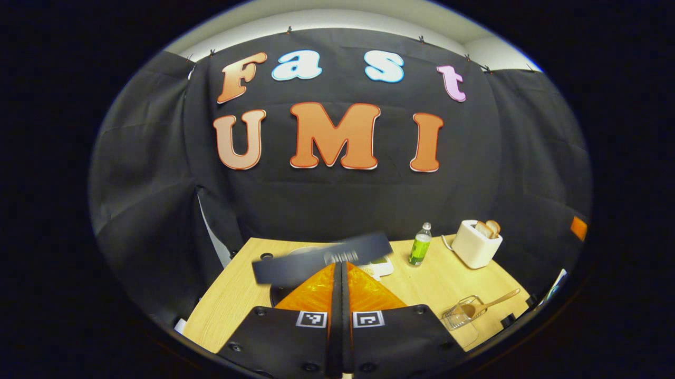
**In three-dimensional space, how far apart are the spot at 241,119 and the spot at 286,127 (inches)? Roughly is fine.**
10

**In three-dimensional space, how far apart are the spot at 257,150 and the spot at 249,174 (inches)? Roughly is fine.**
6

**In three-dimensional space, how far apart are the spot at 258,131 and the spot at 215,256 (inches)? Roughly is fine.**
40

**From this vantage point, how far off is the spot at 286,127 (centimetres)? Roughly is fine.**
66

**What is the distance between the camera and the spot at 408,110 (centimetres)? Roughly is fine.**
63

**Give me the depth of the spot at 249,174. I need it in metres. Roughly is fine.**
0.76

